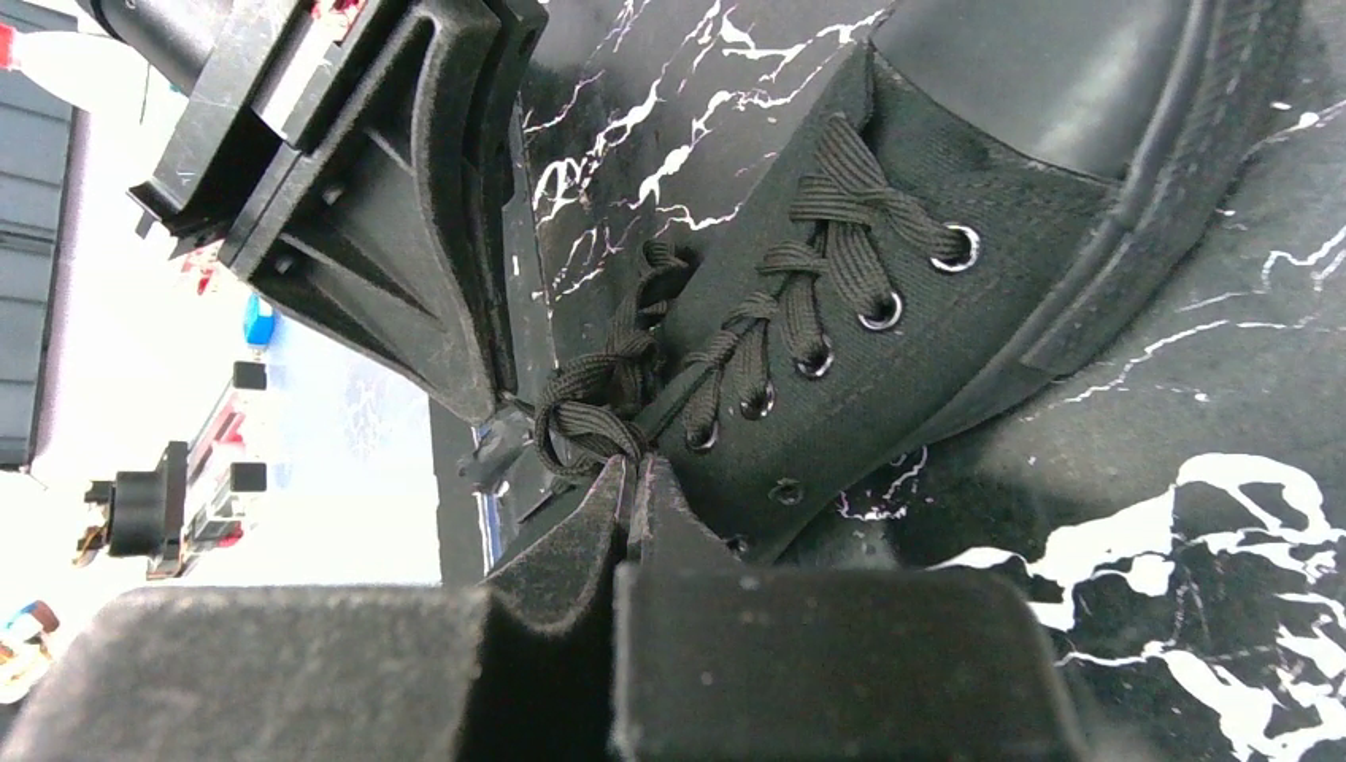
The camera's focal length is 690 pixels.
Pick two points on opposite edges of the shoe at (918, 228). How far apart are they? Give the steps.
Physical size ≈ 8.3 cm
Endpoints: (807, 117), (1064, 374)
Size in the image = √((1064 - 807)² + (374 - 117)²) = 363 px
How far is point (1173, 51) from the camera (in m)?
0.107
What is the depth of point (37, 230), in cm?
187.0
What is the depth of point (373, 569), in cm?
43.3
